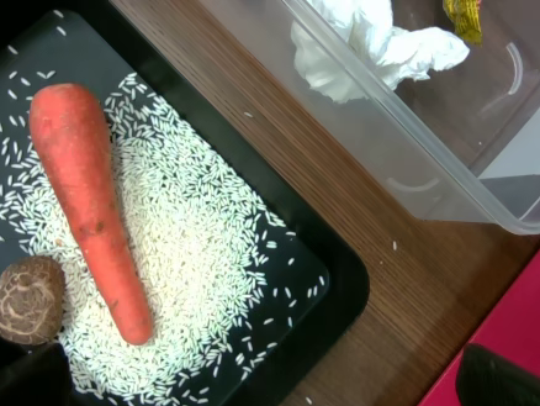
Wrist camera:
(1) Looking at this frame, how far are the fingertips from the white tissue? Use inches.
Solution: About 8.4 inches
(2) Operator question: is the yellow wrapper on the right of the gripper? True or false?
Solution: True
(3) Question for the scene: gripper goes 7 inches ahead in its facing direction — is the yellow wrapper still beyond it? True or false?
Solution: True
